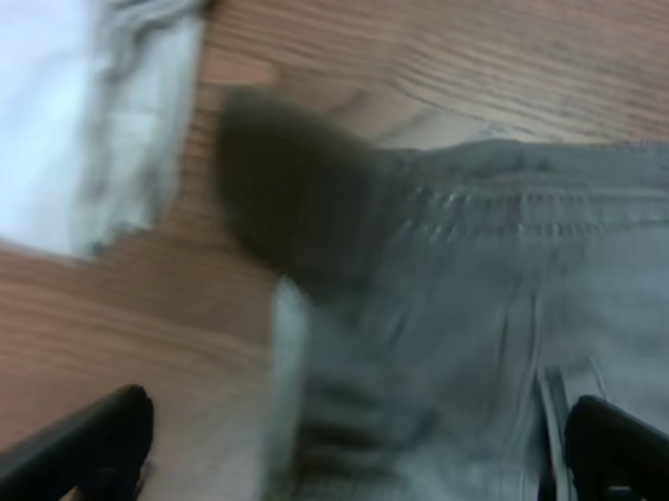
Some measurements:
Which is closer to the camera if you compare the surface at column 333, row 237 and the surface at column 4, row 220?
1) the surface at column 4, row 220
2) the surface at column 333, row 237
1)

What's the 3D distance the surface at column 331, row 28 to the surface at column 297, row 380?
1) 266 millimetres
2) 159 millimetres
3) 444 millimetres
2)

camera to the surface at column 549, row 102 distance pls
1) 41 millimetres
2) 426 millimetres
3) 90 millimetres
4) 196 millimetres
4)

